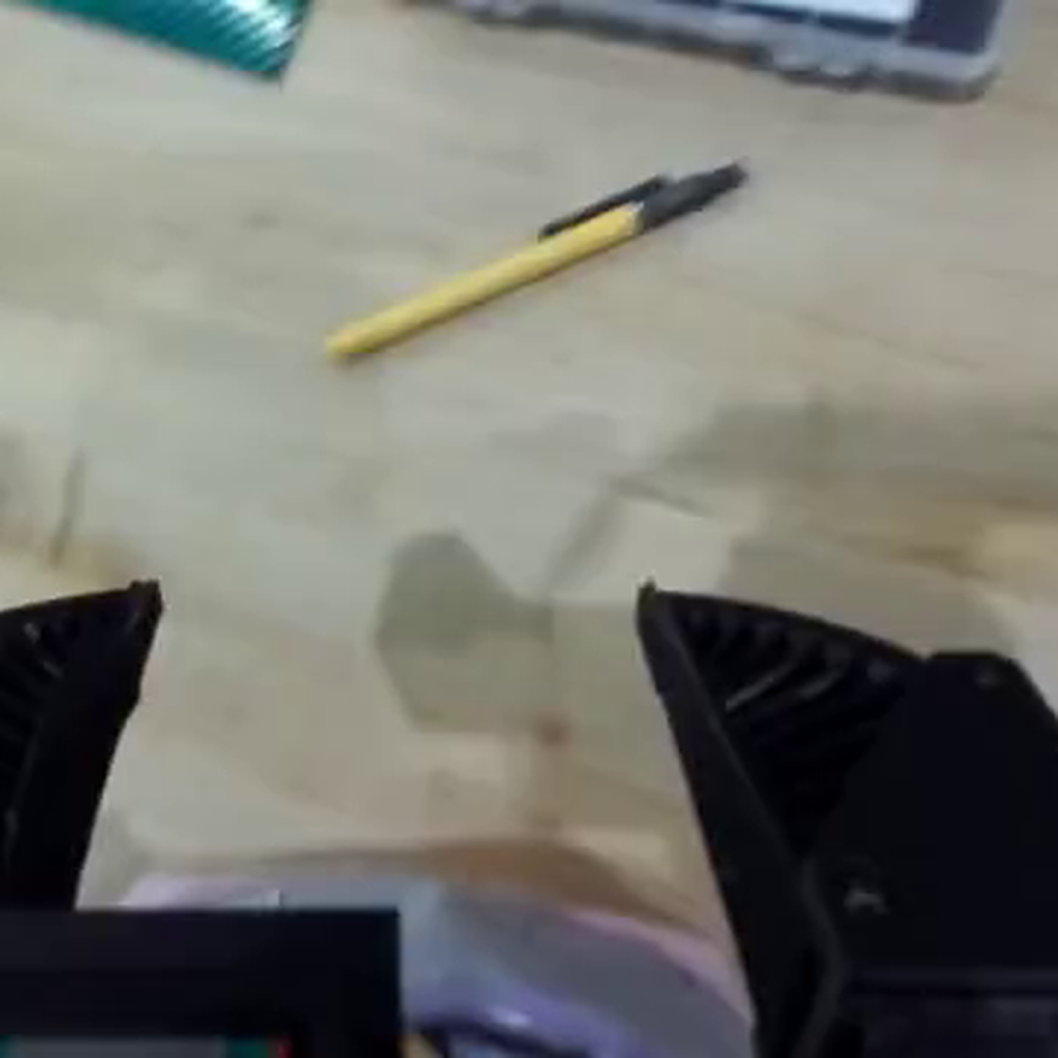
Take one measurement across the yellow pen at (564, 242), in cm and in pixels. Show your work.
True size ≈ 14.6 cm
Opposite edges: (328, 345), (737, 167)
Size in the image = √((737 - 328)² + (345 - 167)²) = 446 px
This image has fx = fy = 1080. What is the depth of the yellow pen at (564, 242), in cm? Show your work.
Depth = focal length · true size / size in the image = 1080 · 14.6 / 446 = 35.4 cm
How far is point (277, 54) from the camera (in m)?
0.394
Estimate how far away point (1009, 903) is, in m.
0.105
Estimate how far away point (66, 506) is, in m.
0.415
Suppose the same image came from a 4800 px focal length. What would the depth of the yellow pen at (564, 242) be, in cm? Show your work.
Depth = focal length · true size / size in the image = 4800 · 14.6 / 446 = 157.1 cm
